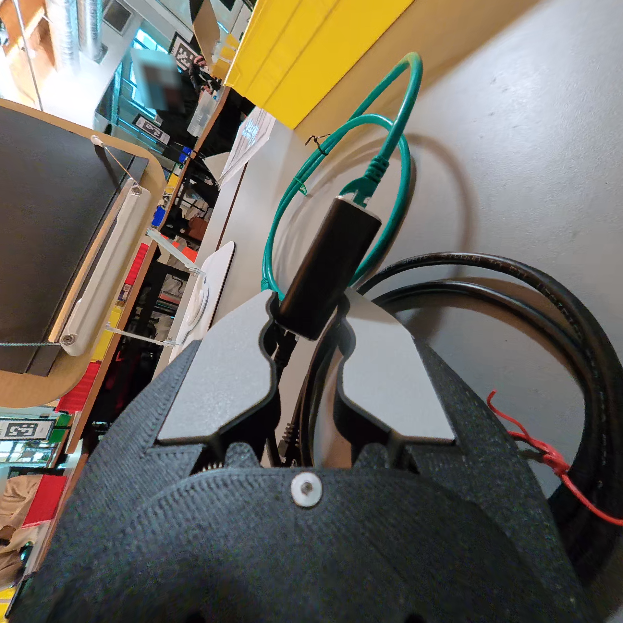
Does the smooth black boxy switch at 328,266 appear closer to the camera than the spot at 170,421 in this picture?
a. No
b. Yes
a
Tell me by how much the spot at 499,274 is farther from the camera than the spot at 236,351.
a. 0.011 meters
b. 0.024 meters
b
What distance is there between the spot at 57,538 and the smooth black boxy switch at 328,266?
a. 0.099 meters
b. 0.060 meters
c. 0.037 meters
a
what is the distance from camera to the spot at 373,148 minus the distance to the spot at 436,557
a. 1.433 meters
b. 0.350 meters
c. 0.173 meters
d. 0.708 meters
c
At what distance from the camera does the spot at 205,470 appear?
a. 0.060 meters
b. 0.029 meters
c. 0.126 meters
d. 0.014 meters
a
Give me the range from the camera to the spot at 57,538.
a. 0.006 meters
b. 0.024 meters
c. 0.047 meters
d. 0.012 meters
c
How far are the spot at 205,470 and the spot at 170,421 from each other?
0.016 meters
